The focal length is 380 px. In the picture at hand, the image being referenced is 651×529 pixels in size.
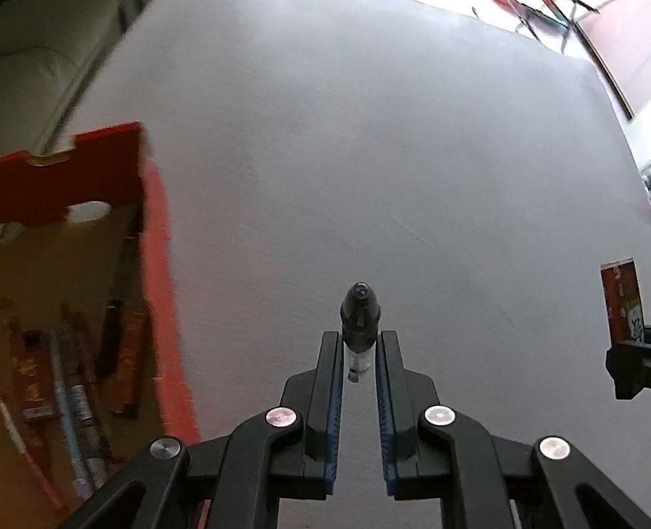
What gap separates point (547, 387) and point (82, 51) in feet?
2.721

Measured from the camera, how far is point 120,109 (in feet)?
1.035

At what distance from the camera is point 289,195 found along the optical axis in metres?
0.308

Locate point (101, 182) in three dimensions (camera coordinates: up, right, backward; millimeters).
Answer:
(58, -167, -241)

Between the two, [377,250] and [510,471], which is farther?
[377,250]

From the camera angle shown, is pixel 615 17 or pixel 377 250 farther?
pixel 615 17

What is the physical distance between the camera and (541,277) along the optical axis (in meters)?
0.320

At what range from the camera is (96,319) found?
0.241 m

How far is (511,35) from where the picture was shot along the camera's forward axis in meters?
0.501

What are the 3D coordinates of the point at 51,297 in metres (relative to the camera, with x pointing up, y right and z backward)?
(-0.028, -0.215, -0.239)

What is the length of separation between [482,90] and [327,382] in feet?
1.475

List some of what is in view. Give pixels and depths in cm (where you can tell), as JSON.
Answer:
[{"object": "sofa", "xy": [29, 32]}, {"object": "open orange cardboard box", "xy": [164, 260]}, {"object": "clear pen", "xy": [361, 322]}, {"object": "grey table", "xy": [367, 106], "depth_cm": 36.3}]

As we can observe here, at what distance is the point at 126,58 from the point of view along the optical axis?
342 mm

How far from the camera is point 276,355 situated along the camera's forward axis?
0.259 metres

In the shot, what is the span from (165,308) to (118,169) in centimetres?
10.7

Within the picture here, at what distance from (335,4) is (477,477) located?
1.803 ft

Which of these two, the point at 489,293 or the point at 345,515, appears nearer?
the point at 345,515

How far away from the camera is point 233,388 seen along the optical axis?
246mm
